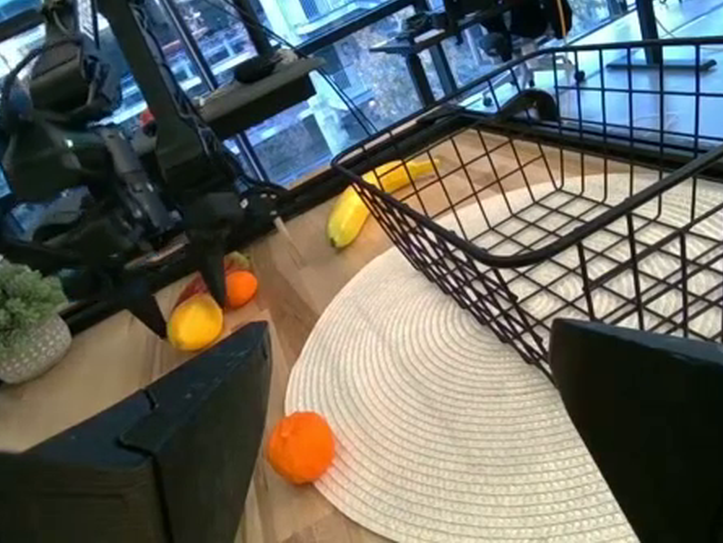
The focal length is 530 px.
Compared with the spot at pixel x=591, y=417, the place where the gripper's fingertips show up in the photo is higher.
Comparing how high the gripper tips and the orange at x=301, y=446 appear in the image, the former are higher.
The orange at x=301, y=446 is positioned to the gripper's left.
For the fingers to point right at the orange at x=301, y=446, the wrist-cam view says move down.
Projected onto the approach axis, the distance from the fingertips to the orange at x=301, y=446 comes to 15.7 cm.
